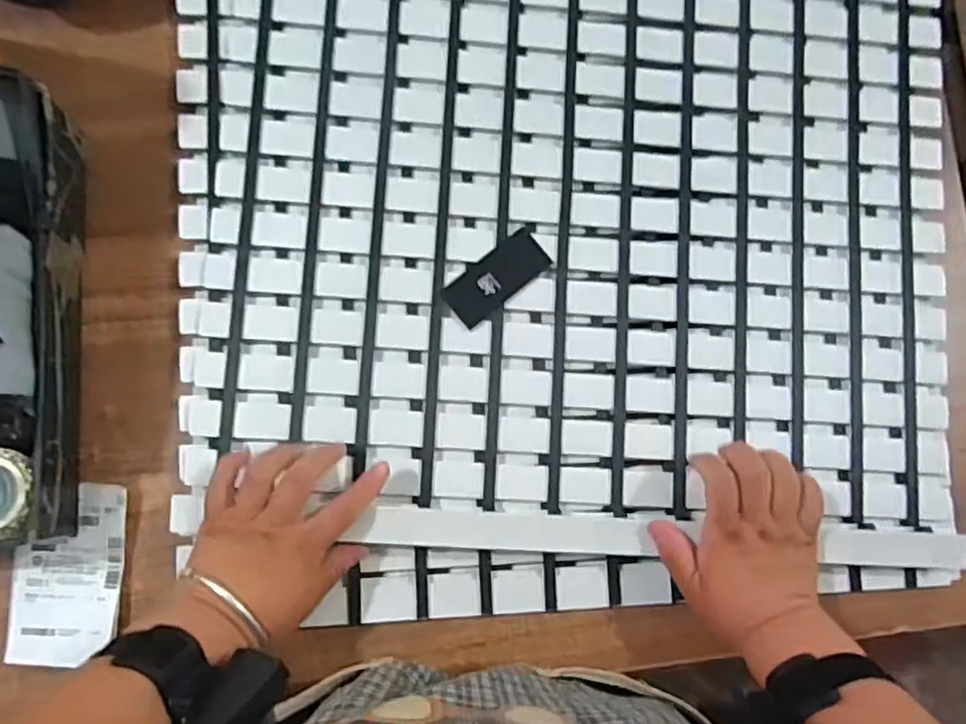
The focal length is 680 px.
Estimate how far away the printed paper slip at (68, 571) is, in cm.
50.9
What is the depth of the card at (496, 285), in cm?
55.1
